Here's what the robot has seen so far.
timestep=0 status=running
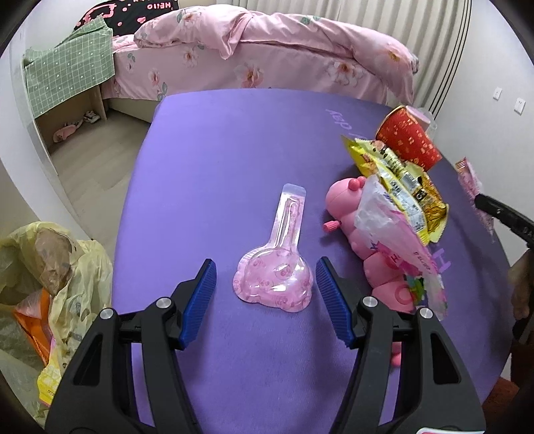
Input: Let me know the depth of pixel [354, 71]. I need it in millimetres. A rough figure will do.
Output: Approx. 421 mm.
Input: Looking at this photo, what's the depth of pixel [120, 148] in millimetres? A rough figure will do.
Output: Approx. 942 mm.
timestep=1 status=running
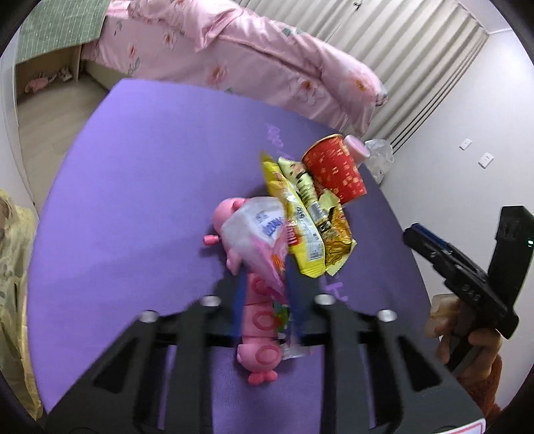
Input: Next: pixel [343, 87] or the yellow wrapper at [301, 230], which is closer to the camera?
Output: The yellow wrapper at [301, 230].
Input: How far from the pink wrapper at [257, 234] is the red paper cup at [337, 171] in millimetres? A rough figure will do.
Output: Approx. 167 mm.
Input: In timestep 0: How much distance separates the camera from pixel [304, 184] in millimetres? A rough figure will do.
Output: Approx. 183 mm.
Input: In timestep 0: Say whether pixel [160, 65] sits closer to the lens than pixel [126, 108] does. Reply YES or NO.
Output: YES.
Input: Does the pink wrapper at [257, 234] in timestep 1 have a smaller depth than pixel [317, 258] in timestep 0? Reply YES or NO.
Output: YES.
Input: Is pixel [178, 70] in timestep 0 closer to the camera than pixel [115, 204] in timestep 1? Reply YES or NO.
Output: NO.
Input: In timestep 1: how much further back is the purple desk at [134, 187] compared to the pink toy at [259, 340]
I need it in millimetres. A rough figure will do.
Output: Approx. 43 mm.
